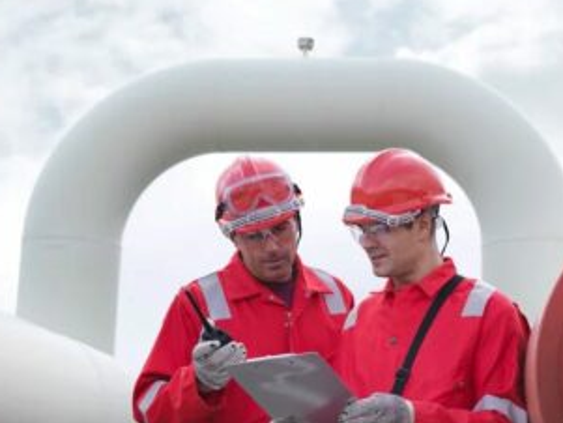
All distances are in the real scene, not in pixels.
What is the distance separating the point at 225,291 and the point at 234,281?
3 centimetres

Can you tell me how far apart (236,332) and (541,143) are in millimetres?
2812

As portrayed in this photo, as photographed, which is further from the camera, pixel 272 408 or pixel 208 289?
pixel 208 289

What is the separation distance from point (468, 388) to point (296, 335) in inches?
22.4

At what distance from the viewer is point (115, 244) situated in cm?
520

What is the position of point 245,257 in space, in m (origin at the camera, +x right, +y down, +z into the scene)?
(-0.08, 0.10, 2.58)

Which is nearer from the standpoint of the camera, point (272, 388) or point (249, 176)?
point (272, 388)

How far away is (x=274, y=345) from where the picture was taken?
252cm

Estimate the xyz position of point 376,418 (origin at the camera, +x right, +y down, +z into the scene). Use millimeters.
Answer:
(156, 338, 1893)

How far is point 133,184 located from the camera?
17.1ft

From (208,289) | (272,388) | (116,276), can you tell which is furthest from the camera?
(116,276)

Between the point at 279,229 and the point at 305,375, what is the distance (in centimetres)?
73

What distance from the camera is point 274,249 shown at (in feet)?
8.33

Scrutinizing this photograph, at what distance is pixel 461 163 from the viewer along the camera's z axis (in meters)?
5.02

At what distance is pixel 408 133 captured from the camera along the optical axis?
199 inches

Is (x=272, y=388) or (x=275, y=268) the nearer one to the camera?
(x=272, y=388)

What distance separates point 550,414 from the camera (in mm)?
1761

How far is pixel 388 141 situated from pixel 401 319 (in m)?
3.05

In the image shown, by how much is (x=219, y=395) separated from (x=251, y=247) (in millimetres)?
370

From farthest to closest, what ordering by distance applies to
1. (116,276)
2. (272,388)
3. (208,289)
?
(116,276), (208,289), (272,388)

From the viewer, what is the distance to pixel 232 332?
2.51 meters

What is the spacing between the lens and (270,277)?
2.57 meters

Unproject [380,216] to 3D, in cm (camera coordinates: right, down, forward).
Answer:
(19, 1, 217)
